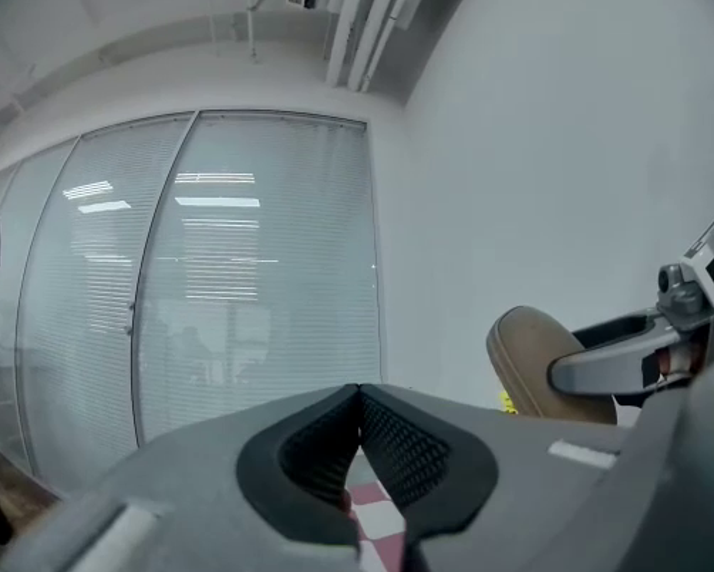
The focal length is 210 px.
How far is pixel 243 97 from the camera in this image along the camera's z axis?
3.324 feet

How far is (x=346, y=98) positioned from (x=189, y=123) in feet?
3.38

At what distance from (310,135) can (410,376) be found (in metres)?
1.38

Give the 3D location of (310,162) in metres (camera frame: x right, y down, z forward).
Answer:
(-0.246, -0.655, 1.033)

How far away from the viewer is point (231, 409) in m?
0.70

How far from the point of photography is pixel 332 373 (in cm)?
82.8

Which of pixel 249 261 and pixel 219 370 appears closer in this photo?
pixel 219 370

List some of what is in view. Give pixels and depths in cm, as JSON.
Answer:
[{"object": "case", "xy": [532, 360], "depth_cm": 13.4}]

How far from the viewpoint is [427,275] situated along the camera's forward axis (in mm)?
1012

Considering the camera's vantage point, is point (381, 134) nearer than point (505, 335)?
No

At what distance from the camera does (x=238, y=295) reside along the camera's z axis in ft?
2.65

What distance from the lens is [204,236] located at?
819 mm

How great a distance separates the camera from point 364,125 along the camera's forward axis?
119.1 cm

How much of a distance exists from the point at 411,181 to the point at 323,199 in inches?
20.91

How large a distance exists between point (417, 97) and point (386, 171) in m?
0.67

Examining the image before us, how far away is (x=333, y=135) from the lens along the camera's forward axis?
3.670ft

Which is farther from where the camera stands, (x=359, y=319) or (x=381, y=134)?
(x=381, y=134)

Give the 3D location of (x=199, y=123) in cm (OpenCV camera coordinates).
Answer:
(-95.2, -98.3, 93.1)
